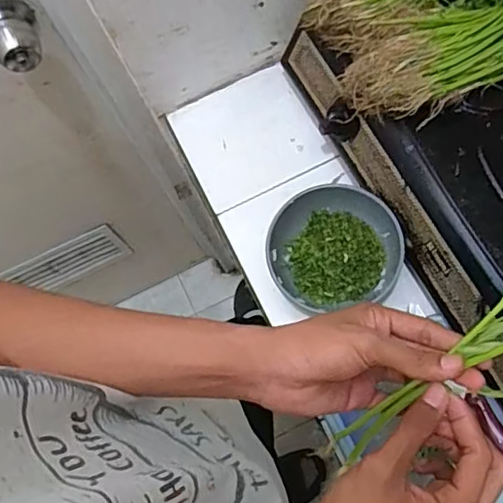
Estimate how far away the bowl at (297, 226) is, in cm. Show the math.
Edges: (266, 250), (405, 250)
Real span ≈ 16.8 cm
Span in pixels = 405 − 266 = 139 px
Focal length ≈ 570 px
Depth = focal length × real span / span in pixels = 570 × 16.8 / 139 = 68.9 cm
